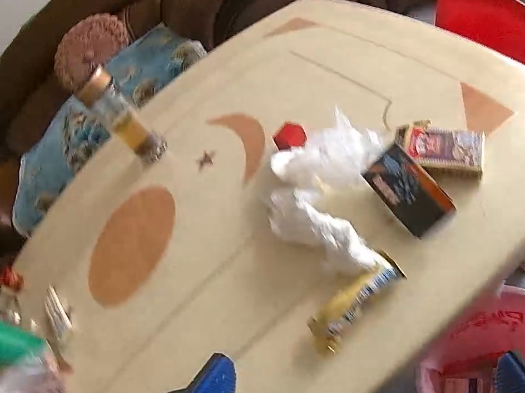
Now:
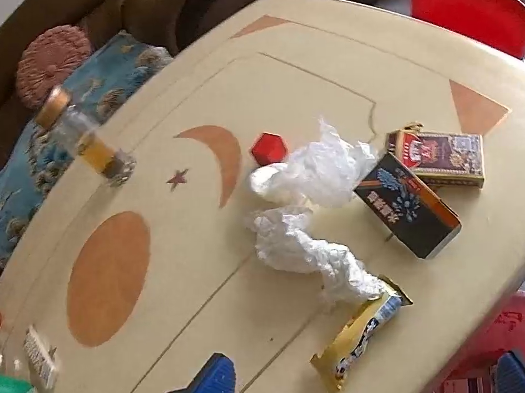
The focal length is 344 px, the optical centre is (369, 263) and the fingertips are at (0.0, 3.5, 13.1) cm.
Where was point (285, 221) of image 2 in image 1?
[297, 197]
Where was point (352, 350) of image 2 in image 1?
[345, 313]
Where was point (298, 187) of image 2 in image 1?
[312, 169]
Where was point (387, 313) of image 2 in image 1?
[381, 283]
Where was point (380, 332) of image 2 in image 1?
[374, 302]
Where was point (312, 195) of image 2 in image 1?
[324, 176]
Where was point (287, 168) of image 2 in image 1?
[303, 153]
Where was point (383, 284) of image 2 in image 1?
[380, 258]
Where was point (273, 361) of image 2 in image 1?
[275, 324]
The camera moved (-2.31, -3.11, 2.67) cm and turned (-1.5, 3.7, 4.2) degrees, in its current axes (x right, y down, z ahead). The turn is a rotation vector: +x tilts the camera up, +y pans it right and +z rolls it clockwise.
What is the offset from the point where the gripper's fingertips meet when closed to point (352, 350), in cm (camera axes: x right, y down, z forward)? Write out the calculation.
Match in image 1: (345, 313)
Lens distortion: small
Corrected for the turn = (345, 313) rotated by (1.5, -3.7, -4.2) degrees = (326, 307)
Shift in y = 307 − 350 = -43 px
Pixels from centre = 307 − 263 = 44 px
Depth = (focal length × move down − pixels from centre × move ahead) ÷ shift = (344 × (-3.11) − 44 × 2.67) ÷ (-43) = (-1069.84 − 117.48) ÷ (-43) = -1187.32 ÷ (-43) = 27.6 cm
Right of the camera ≈ -1.4 cm
Down from the camera ≈ 7.2 cm
From the fingertips = (right, down, depth) − fingertips = (-1.4, 7.2, 27.6) − (0.0, 3.5, 13.1) = (-1.4, 3.7, 14.5) cm
Would the fingertips close on that exact spot? no
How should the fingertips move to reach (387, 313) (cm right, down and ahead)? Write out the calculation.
Match in image 1: (381, 283)
Lens distortion: small
Corrected for the turn = (381, 283) rotated by (1.5, -3.7, -4.2) degrees = (360, 274)
Shift in y = 274 − 313 = -39 px
Pixels from centre = 274 − 263 = 11 px
Depth = (focal length × move down − pixels from centre × move ahead) ÷ shift = (344 × (-3.11) − 11 × 2.67) ÷ (-39) = (-1069.84 − 29.37) ÷ (-39) = -1099.21 ÷ (-39) = 28.2 cm
Right of the camera = (x − centre x) × depth ÷ focal length = (387 − 369) × 28.2 ÷ 344 = 1.5 cm
Down from the camera = (y − centre y) × depth ÷ focal length = (313 − 263) × 28.2 ÷ 344 = 4.1 cm
From the fingertips = (right, down, depth) − fingertips = (1.5, 4.1, 28.2) − (0.0, 3.5, 13.1) = (1.5, 0.6, 15.1) cm
Would the fingertips close on that exact spot? no
